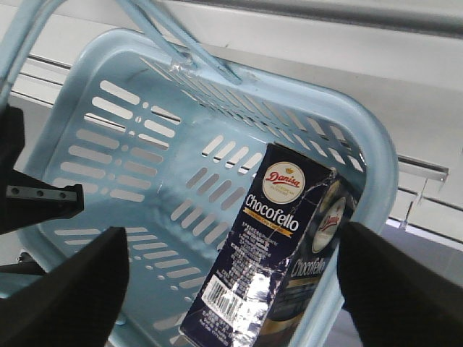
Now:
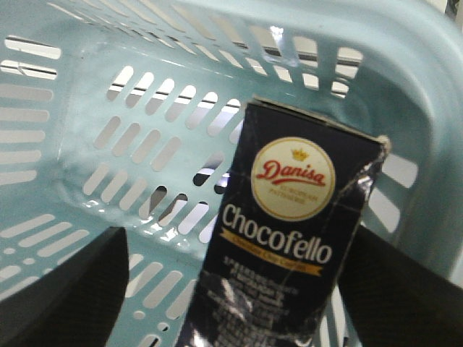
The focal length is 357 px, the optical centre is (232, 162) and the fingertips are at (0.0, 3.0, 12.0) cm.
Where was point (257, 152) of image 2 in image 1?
[268, 167]
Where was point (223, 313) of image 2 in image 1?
[236, 254]
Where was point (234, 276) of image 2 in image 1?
[245, 232]
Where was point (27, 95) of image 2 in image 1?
[153, 144]
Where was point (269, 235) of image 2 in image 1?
[266, 210]
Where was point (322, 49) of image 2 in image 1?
[324, 127]
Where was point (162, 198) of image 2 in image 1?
[222, 230]
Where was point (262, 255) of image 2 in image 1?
[261, 220]
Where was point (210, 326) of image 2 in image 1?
[228, 262]
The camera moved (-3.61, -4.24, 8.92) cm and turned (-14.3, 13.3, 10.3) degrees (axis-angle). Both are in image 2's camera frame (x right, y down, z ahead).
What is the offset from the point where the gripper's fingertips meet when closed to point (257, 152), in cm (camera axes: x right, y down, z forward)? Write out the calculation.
Match in image 1: (268, 167)
Lens distortion: small
Without the rotation = (268, 167) rotated by (14.3, -13.3, -10.3) degrees = (177, 77)
Disparity in x = 177 - 257 = -80 px
Pixels from centre = 177 - 232 = -55 px
Depth = (focal length * move right - pixels from centre * move ahead) / disparity = (357 * (-3.61) - (-55) * 8.92) / (-80) = (-1288.77 - (-490.6)) / (-80) = -798.17 / (-80) = 10.0 cm
Right of the camera = (x - centre x) * depth / focal length = (257 - 232) * 10.0 / 357 = 0.7 cm
Down from the camera = (y - centre y) * depth / focal length = (152 - 162) * 10.0 / 357 = -0.3 cm
Offset = (right, down, depth) - fingertips = (0.7, -0.3, 10.0) - (0.0, 3.0, 12.0) = (0.7, -3.3, -2.0) cm
Between the fingers? no
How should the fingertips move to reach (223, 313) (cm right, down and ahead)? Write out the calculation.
Match in image 1: (236, 254)
Lens distortion: small
Without the rotation = (236, 254) rotated by (14.3, -13.3, -10.3) degrees = (161, 169)
Disparity in y = 169 - 313 = -144 px
Pixels from centre = 169 - 162 = 7 px
Depth = (focal length * move down - pixels from centre * move ahead) / disparity = (357 * (-4.24) - 7 * 8.92) / (-144) = (-1513.68 - 62.44) / (-144) = -1576.12 / (-144) = 10.9 cm
Right of the camera = (x - centre x) * depth / focal length = (223 - 232) * 10.9 / 357 = -0.3 cm
Down from the camera = (y - centre y) * depth / focal length = (313 - 162) * 10.9 / 357 = 4.6 cm
Offset = (right, down, depth) - fingertips = (-0.3, 4.6, 10.9) - (0.0, 3.0, 12.0) = (-0.3, 1.6, -1.1) cm
Between the fingers? maybe
